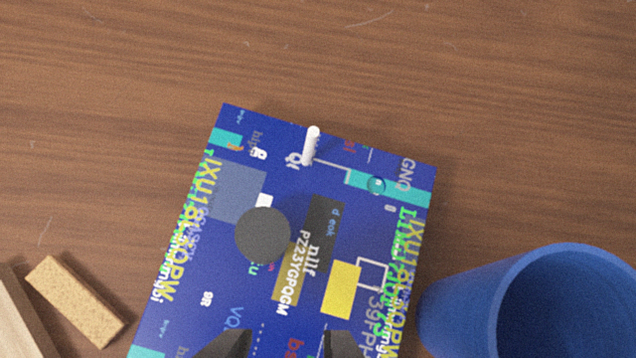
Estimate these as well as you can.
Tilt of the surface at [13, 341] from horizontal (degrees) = 0
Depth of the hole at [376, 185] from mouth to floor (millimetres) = 3
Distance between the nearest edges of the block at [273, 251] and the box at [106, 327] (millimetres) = 14
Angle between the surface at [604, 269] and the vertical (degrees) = 6
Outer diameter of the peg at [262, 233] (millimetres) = 25
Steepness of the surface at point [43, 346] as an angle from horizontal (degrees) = 89
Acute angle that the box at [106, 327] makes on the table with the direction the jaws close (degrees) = 39
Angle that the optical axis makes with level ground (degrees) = 74
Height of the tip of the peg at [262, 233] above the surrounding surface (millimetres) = 28
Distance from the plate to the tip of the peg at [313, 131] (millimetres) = 45
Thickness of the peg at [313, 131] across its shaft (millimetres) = 5
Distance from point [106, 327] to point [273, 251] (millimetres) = 109
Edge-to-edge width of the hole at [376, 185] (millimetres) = 11
